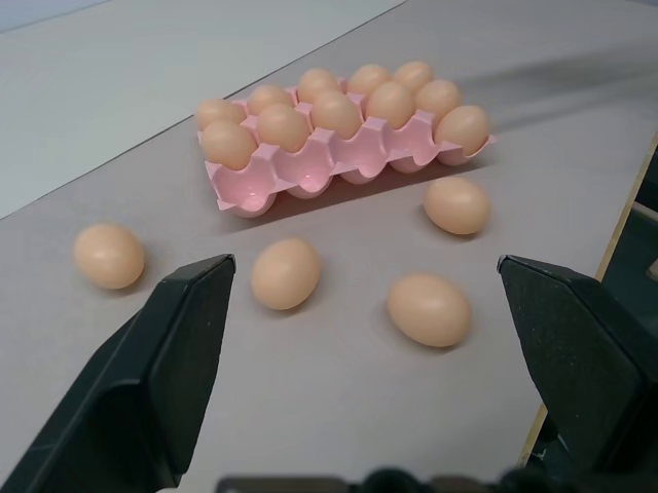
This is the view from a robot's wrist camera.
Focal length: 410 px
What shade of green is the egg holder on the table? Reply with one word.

Pink

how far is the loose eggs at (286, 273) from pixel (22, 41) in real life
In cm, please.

Roughly 59.4 cm

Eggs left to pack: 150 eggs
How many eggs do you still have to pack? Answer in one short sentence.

I still have 150 eggs to pack.

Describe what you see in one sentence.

Two dark gripper fingers reach over a light grey table where four eggs lie loose in front of a pink carton holding more eggs.

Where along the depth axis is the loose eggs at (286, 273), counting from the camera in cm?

Roughly 23.0 cm

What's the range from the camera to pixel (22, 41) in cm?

Roughly 55.1 cm

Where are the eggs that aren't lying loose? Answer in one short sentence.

They are in the pink carton on the table.

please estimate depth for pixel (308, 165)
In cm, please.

Roughly 31.2 cm

